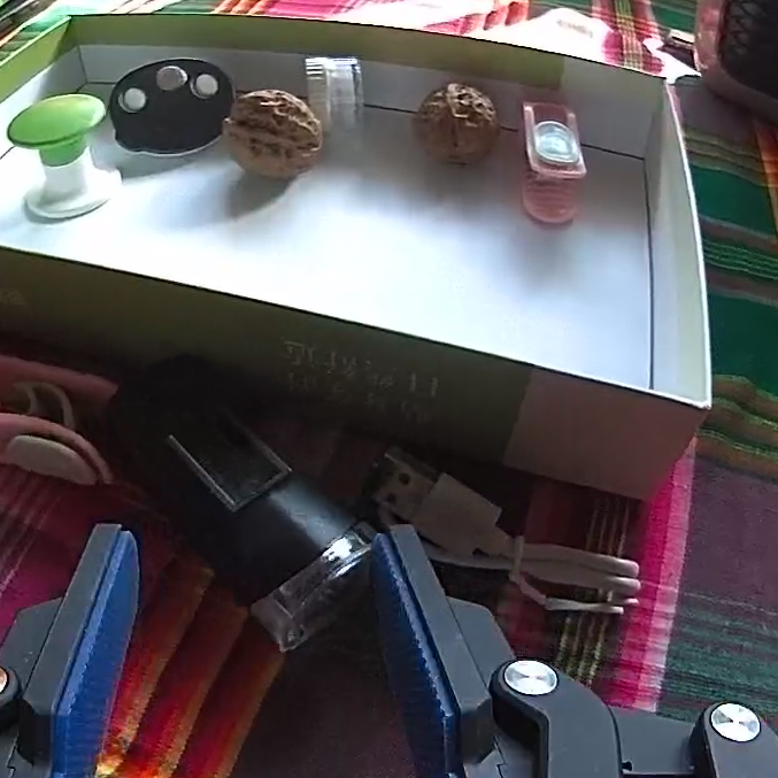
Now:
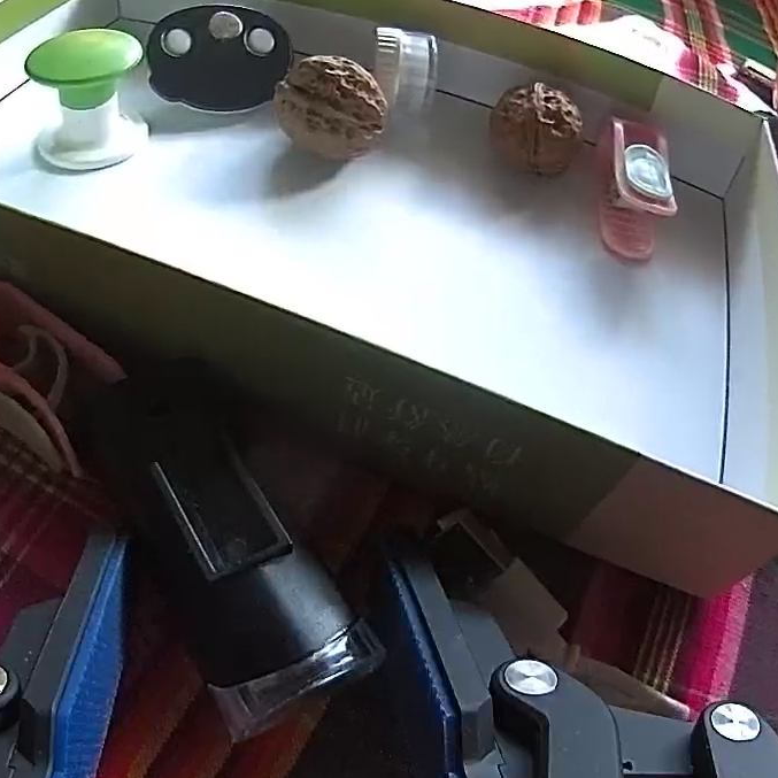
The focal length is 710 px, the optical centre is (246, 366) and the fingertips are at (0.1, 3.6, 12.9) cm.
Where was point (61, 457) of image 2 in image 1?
[87, 462]
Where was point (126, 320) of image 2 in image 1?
[108, 326]
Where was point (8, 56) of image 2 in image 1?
out of view
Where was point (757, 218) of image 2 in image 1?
[666, 169]
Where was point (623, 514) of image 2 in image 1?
[546, 425]
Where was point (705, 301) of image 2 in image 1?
[628, 249]
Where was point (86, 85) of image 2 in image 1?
[61, 143]
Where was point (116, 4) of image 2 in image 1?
[81, 70]
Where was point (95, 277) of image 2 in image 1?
[86, 296]
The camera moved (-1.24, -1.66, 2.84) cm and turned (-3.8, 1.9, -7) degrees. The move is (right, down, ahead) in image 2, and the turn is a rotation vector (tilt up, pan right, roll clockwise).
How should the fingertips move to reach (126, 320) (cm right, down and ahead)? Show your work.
Match in image 1: (108, 326)
Lens distortion: small
With the camera's turn undone = (108, 326) rotated by (3.8, -1.9, 7) degrees = (91, 260)
Disparity in y = 260 - 320 = -60 px
Pixels from centre = 260 - 366 = -106 px
Depth = (focal length × move down - pixels from centre × move ahead) / disparity = (710 × (-1.66) - (-106) × 2.84) / (-60) = (-1178.6 - (-301.04)) / (-60) = -877.56 / (-60) = 14.6 cm
Right of the camera = (x - centre x) × depth / focal length = (126 - 246) × 14.6 / 710 = -2.5 cm
Down from the camera = (y - centre y) × depth / focal length = (320 - 366) × 14.6 / 710 = -0.9 cm
Offset = (right, down, depth) - fingertips = (-2.5, -0.9, 14.6) - (0.1, 3.6, 12.9) = (-2.6, -4.5, 1.7) cm
Would the fingertips close on that exact spot? no
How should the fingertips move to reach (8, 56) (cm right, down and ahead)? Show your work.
Match in image 1: out of view, so can't triangulate
Depth ≈ 21.3 cm
Right of the camera ≈ -8.0 cm
Down from the camera ≈ -10.4 cm
Offset = (right, down, depth) - fingertips = (-8.0, -10.4, 21.3) - (0.1, 3.6, 12.9) = (-8.1, -14.0, 8.4) cm
Would the fingertips close on that exact spot? no
